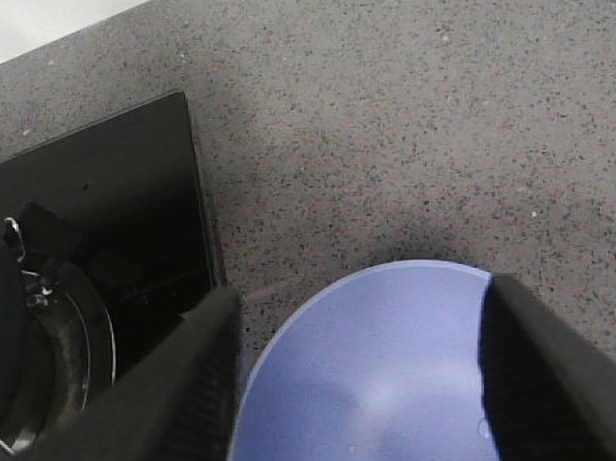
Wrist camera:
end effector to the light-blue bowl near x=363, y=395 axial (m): 0.160
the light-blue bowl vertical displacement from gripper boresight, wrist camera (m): 0.154 down
